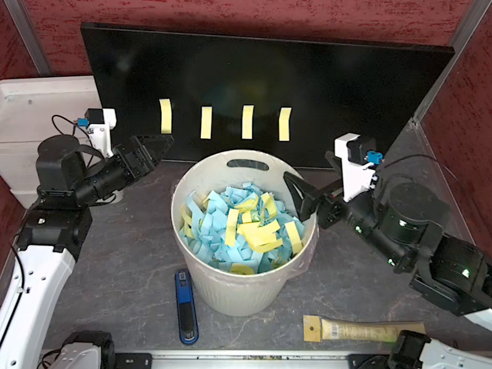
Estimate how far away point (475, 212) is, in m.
0.991
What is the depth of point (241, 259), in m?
0.702
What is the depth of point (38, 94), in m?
0.928
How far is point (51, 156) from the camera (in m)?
0.513
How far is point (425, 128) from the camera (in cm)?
126.0
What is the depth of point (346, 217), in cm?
53.7
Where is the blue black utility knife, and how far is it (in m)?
(184, 292), 0.830 m
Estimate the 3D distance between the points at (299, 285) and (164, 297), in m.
0.317
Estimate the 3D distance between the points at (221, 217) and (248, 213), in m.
0.065
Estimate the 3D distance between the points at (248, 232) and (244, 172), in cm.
14.0
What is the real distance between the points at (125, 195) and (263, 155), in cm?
46.3
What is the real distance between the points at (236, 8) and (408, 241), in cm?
74.3
